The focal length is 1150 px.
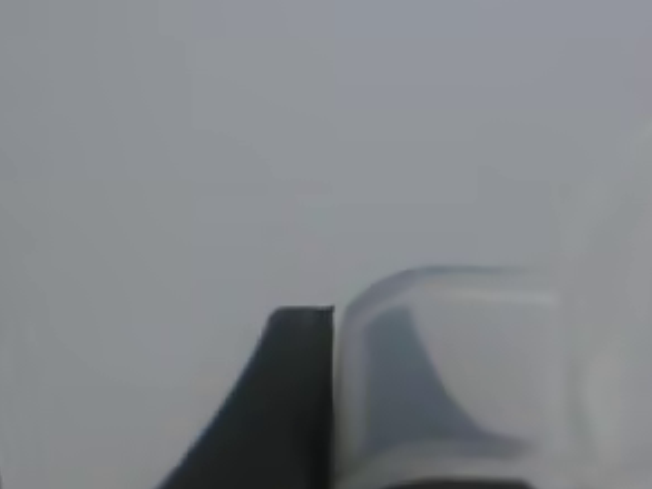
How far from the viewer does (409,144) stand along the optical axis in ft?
1.32

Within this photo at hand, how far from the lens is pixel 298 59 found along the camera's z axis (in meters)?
0.40

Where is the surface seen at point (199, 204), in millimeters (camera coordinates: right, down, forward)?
(-45, -14, 412)

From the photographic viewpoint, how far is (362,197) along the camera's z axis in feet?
1.34

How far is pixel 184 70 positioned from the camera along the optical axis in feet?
1.30

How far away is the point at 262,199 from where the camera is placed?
41.1 centimetres

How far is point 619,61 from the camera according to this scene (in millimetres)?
391

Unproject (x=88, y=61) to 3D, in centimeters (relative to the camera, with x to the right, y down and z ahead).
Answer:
(-8.3, -6.3, 39.8)

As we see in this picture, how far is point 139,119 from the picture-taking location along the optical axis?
40.3 cm

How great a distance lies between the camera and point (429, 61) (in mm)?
393

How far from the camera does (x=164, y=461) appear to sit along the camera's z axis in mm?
445
